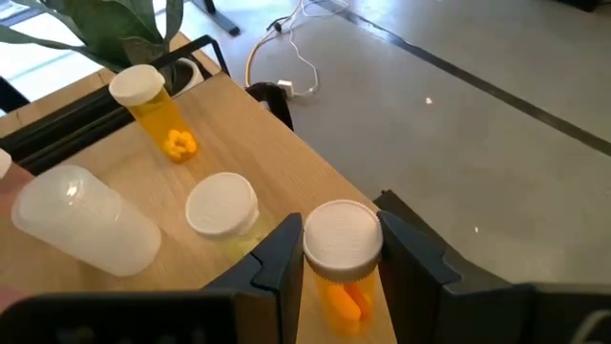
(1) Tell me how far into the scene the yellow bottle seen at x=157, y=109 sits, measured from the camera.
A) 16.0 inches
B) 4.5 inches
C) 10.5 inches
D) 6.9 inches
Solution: D
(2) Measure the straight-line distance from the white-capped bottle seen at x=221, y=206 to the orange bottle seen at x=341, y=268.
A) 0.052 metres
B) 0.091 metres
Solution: A
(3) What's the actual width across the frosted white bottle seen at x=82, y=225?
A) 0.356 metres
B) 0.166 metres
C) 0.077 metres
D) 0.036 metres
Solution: D
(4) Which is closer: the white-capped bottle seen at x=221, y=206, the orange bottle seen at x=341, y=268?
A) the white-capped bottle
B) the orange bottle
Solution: B
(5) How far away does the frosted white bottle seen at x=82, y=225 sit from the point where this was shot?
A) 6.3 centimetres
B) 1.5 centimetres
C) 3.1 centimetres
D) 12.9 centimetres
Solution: D
